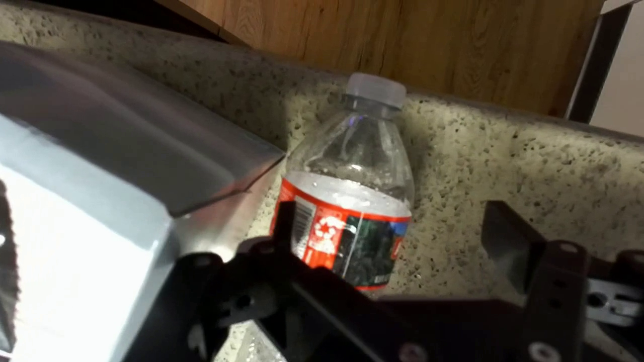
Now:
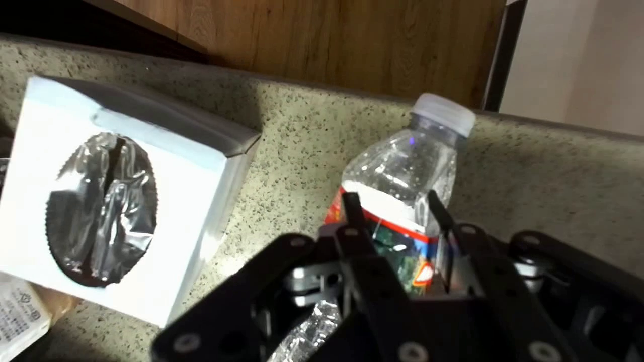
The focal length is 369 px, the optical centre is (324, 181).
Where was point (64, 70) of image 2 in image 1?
[18, 37]
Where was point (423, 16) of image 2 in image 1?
[498, 22]
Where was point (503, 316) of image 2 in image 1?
on the gripper
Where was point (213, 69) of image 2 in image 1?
[222, 46]
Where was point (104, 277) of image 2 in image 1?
out of view
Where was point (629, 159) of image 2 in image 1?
out of view
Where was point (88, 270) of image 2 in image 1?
out of view
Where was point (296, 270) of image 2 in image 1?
moved
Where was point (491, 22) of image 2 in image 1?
[580, 33]
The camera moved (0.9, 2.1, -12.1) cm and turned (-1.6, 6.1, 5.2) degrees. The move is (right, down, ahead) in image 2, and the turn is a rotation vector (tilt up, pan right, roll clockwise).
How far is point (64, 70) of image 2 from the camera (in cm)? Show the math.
Same point in image 1: (18, 37)
Lens distortion: small
Without the rotation = (18, 37) rotated by (1.6, -6.1, -5.2) degrees = (-73, 43)
Disparity in x = -73 - 64 = -137 px
Pixels from centre = -73 - 324 = -397 px
Depth = (focal length * move right - pixels from centre * move ahead) / disparity = (369 * 0.9 - (-397) * (-12.1)) / (-137) = (332.1 - 4803.7) / (-137) = -4471.6 / (-137) = 32.6 cm
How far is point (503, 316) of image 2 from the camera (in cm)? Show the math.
Same point in image 1: it moves with the camera, so can't triangulate
Depth by eye ~ 8.1 cm
